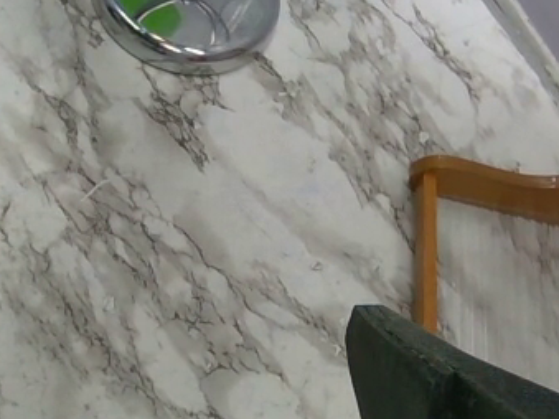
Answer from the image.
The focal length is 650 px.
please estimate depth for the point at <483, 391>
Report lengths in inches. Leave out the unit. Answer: 3.7
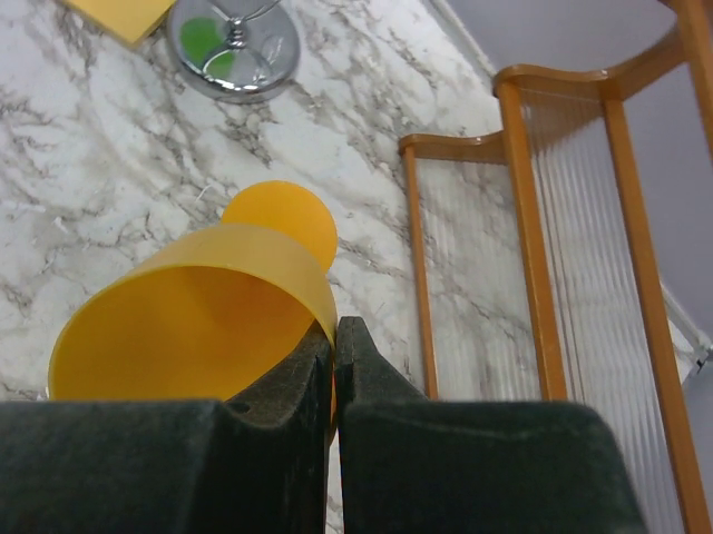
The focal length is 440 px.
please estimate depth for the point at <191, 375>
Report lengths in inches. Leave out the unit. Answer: 6.7
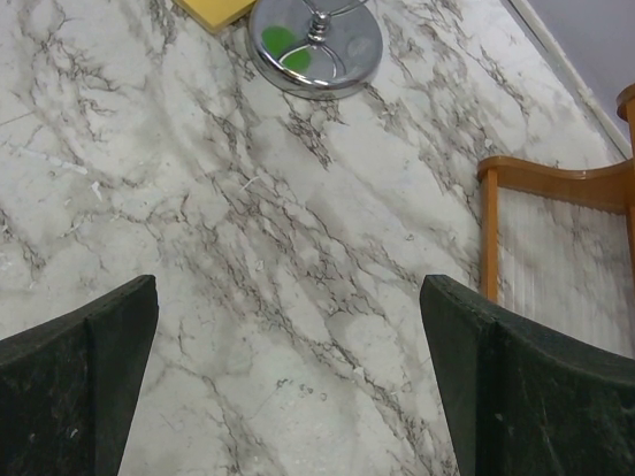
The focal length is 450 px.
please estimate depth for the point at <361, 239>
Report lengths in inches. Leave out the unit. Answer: 16.7
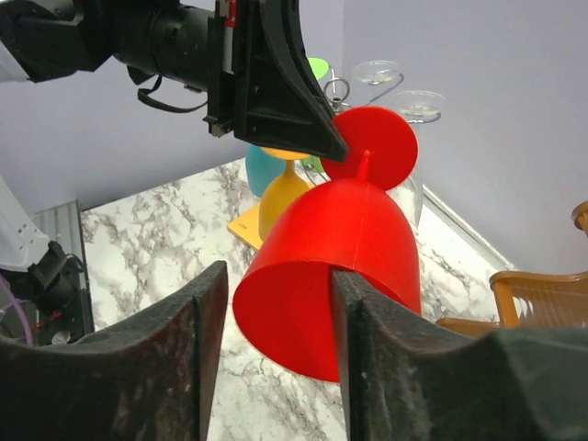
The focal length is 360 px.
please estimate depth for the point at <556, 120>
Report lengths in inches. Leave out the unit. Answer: 20.9
